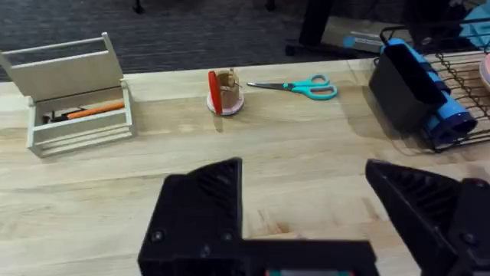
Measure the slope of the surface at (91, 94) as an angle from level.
81 degrees
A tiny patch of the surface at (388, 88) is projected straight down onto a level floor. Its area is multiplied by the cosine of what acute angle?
84 degrees
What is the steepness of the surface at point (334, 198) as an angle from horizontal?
0 degrees
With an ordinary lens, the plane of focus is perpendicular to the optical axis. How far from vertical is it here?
57 degrees
